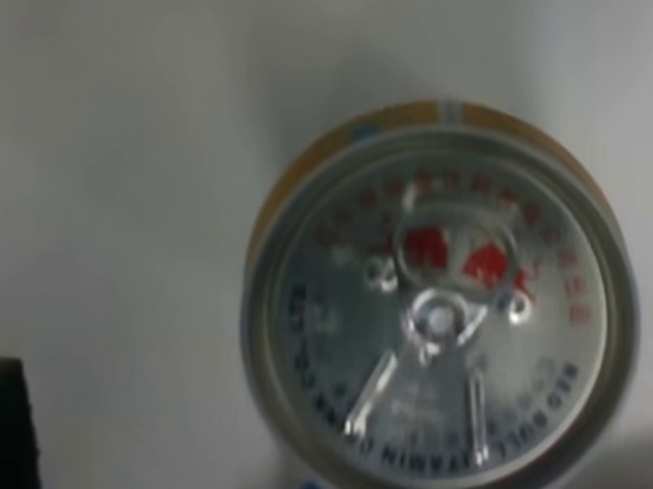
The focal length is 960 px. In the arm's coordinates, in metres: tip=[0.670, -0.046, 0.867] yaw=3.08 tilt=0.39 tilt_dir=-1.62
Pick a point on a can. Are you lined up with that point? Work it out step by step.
Can: pixel (440, 325)
Going straight down, the gripper lands at: (422, 394)
Gap right in the image ≈ 0.002 m
Gap up in the image ≈ 0.010 m
Image right, in the arm's axes = (cos(yaw), sin(yaw)) = (cos(3.08), sin(3.08)) = (-0.998, 0.062)
Image up, in the arm's axes = (-sin(yaw), cos(yaw)) = (-0.062, -0.998)
Move = gap right * image right + gap up * image up = 0.002 * (-0.998, 0.062) + 0.010 * (-0.062, -0.998) = (-0.003, -0.010) m
Target = tip + move = (0.670, -0.046) + (-0.003, -0.010) = (0.667, -0.056) m
Distance to move = sqrt((-0.003)^2 + (-0.010)^2) = 0.010 m
Lined up (within 0.02 m)? 0.010 < 0.02, so yes
